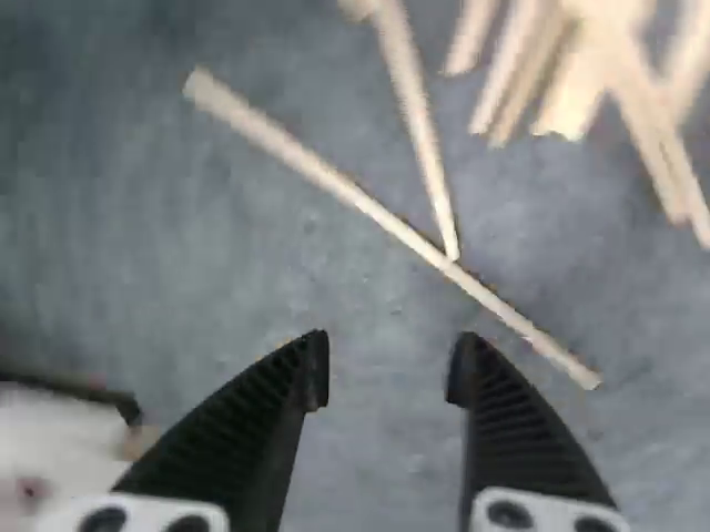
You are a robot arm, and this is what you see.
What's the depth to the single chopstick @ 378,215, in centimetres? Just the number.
18.0
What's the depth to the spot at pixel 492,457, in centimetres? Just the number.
8.7
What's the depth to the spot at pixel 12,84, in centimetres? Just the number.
16.2
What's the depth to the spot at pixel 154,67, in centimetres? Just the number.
15.9
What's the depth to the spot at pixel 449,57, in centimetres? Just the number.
15.8
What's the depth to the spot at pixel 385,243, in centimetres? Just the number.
18.6
